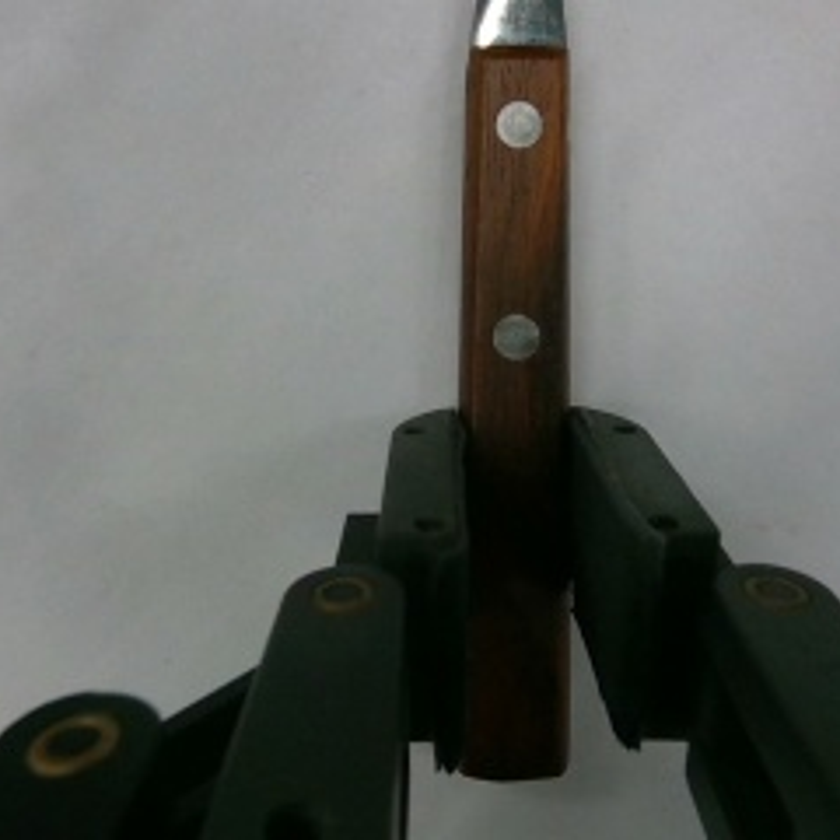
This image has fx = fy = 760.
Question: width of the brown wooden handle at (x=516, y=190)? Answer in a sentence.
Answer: The real-world width of the brown wooden handle at (x=516, y=190) is close to 1.2 cm.

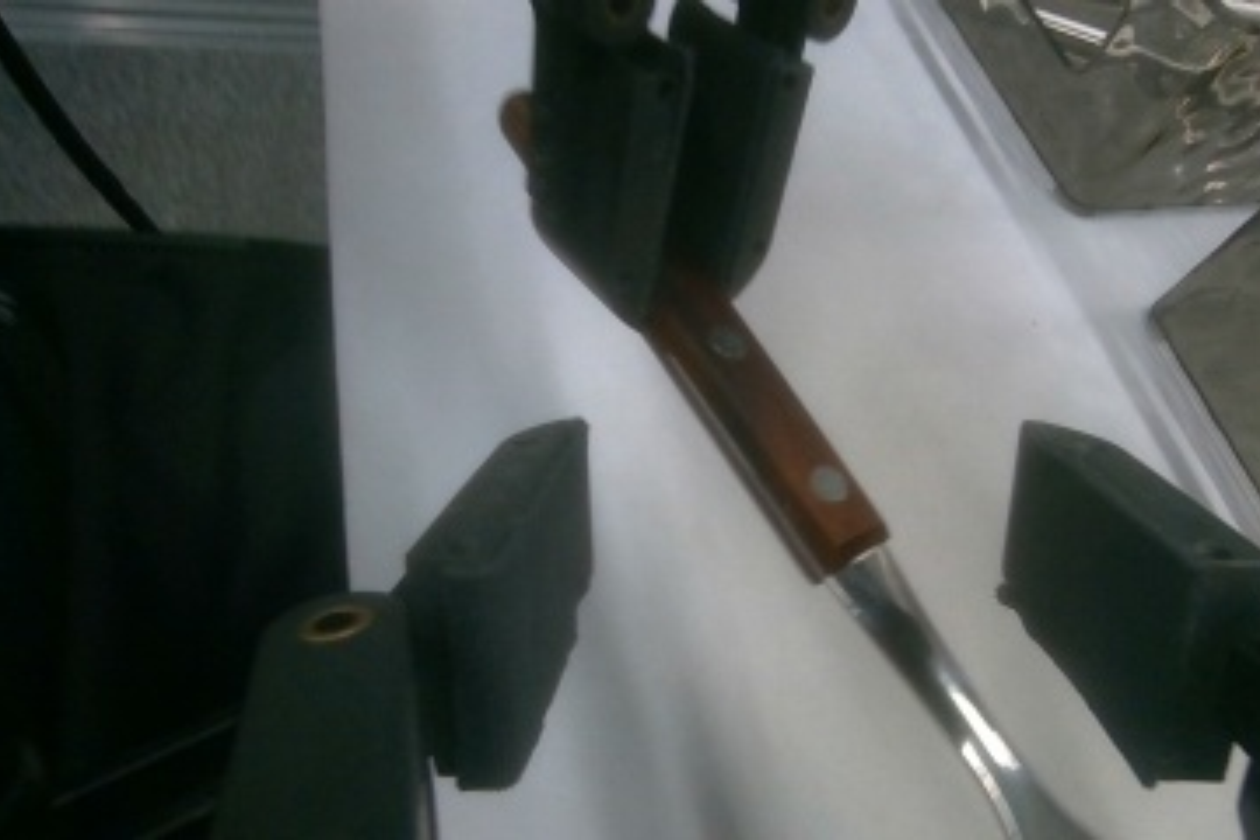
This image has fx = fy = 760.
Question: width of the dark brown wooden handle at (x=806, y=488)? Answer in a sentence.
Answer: The real-world width of the dark brown wooden handle at (x=806, y=488) is close to 1.3 cm.

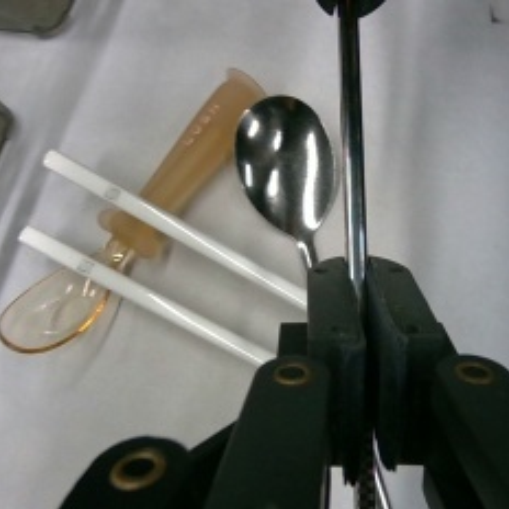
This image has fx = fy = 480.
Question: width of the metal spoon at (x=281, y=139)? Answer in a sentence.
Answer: The real-world width of the metal spoon at (x=281, y=139) is close to 3.2 cm.

